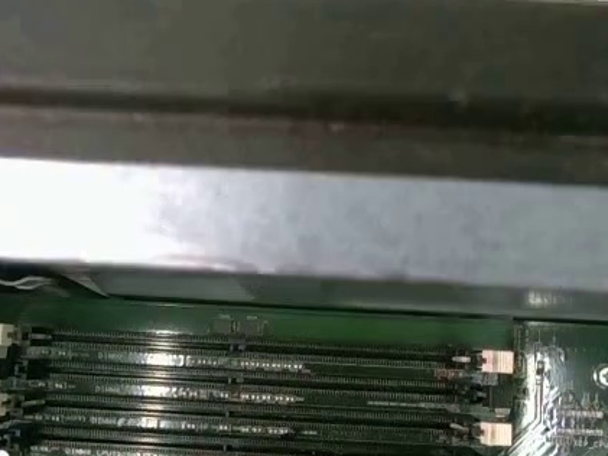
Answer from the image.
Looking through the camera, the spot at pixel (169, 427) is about 175 mm away.
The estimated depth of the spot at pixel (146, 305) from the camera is 184 mm.
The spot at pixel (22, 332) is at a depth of 170 mm.
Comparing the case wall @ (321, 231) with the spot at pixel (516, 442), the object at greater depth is the spot at pixel (516, 442).
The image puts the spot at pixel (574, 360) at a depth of 178 mm.
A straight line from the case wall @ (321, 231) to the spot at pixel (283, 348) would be 148 mm long.
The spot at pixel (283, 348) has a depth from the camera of 179 mm.
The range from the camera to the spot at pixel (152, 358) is 179 mm.
